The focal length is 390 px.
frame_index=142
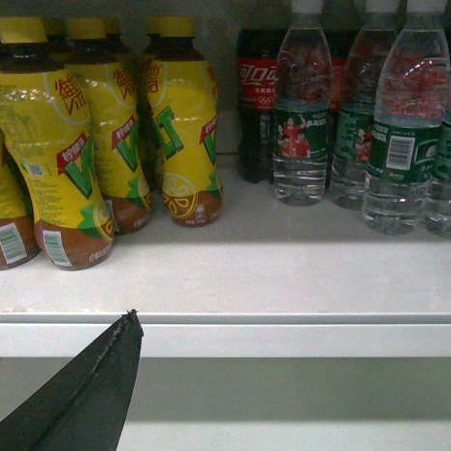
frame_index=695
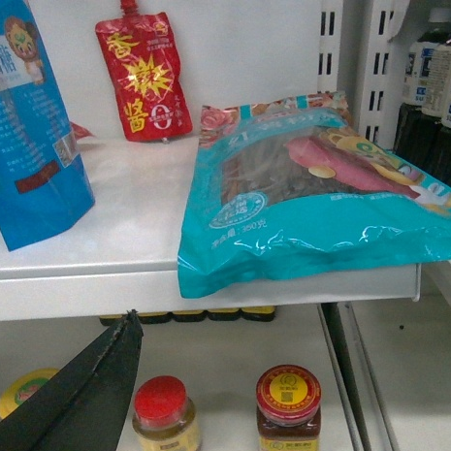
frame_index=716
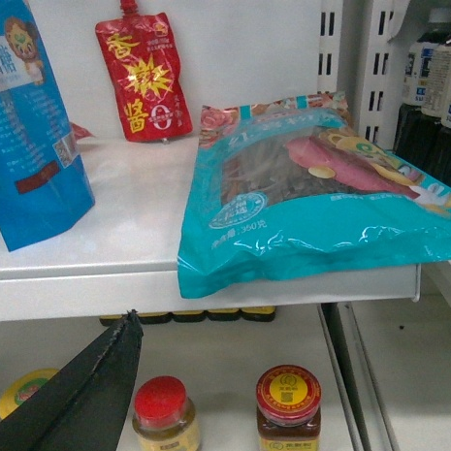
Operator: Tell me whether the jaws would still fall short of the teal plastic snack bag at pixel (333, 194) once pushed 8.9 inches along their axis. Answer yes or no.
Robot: No
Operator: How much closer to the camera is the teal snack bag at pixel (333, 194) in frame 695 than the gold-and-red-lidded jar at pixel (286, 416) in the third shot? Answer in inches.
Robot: 5.3 inches
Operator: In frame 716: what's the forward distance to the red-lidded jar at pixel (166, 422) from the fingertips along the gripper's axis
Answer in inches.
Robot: About 6.8 inches
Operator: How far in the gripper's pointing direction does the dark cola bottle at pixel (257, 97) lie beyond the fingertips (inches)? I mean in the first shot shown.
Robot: About 16.3 inches
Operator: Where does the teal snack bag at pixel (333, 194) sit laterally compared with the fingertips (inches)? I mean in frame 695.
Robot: Right by 1.5 inches
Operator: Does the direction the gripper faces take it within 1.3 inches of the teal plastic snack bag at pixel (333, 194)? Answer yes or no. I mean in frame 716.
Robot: No
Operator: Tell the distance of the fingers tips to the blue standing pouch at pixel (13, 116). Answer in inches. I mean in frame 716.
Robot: About 10.4 inches
